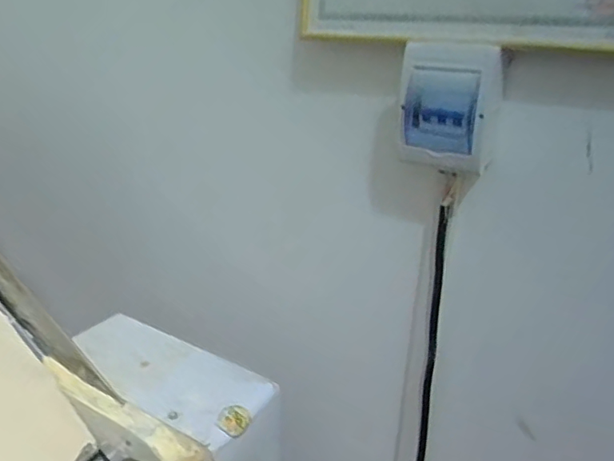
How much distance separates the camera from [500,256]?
72.9 cm

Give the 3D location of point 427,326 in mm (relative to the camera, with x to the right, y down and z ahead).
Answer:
(182, 145, 816)

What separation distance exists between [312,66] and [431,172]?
0.808 feet

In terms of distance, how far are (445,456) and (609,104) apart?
1.934 feet

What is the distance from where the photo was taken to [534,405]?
78.7cm

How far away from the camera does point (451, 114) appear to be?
59.7 centimetres

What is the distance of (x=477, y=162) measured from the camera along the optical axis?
627 mm

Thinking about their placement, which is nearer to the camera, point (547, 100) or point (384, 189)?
point (547, 100)

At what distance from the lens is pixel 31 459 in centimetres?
68.1

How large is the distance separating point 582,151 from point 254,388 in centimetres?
50.3

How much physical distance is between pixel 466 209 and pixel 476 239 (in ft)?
0.180

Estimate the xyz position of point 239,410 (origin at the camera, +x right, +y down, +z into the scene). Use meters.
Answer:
(-0.085, 0.228, 0.679)

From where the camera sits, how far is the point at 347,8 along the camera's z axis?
767 millimetres

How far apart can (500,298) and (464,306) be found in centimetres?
5.2

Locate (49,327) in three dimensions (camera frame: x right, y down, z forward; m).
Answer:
(-0.347, 0.131, 0.725)

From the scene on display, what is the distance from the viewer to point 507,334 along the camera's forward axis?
0.782 meters

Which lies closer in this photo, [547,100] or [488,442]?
[547,100]

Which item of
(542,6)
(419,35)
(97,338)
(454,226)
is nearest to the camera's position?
(542,6)

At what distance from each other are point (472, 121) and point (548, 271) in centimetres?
26.5

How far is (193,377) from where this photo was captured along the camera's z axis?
73.1 centimetres

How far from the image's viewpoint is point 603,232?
68.2 cm

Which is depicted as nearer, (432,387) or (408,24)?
(408,24)

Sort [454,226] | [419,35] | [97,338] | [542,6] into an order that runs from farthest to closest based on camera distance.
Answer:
[97,338] → [454,226] → [419,35] → [542,6]
